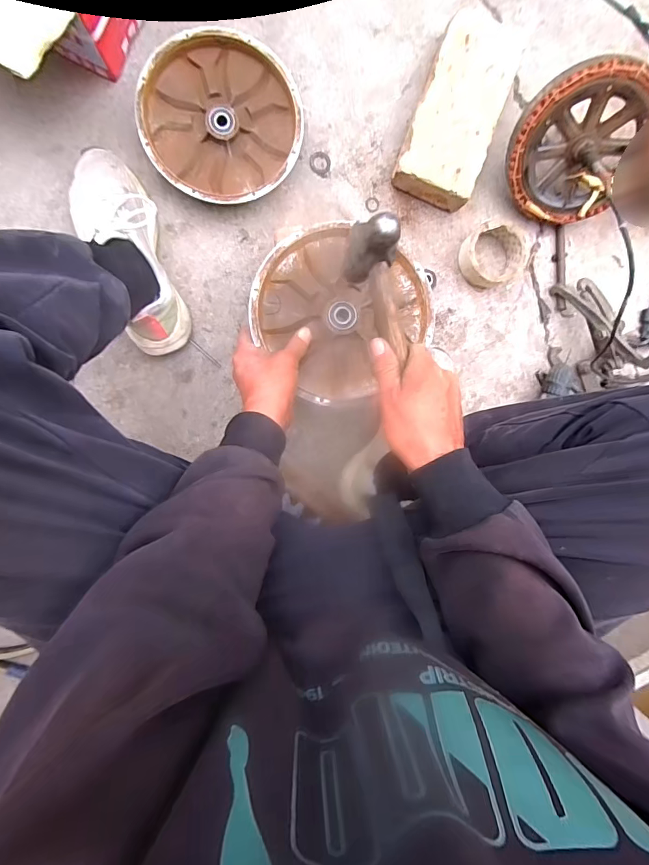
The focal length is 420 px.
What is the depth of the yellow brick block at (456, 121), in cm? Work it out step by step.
Opposite edges: (492, 15), (422, 201)
Real span ≈ 29.1 cm
Apparent span = √((492 − 422)² + (201 − 15)²) = 199 px
Depth = focal length × real span / apparent span = 420 × 29.1 / 199 = 61.4 cm
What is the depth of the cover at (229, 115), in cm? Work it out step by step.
Opposite edges: (218, 28), (218, 205)
Real span ≈ 24.5 cm
Apparent span = 205 − 28 = 177 px
Depth = focal length × real span / apparent span = 420 × 24.5 / 177 = 58.1 cm
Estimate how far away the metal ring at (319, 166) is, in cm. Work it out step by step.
Opposite edges: (320, 150), (320, 178)
Real span ≈ 4.1 cm
Apparent span = 178 − 150 = 28 px
Depth = focal length × real span / apparent span = 420 × 4.1 / 28 = 61.5 cm
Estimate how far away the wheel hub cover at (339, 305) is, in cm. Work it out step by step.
Opposite edges: (259, 267), (374, 392)
Real span ≈ 20.4 cm
Apparent span = √((374 − 259)² + (392 − 267)²) = 170 px
Depth = focal length × real span / apparent span = 420 × 20.4 / 170 = 50.4 cm
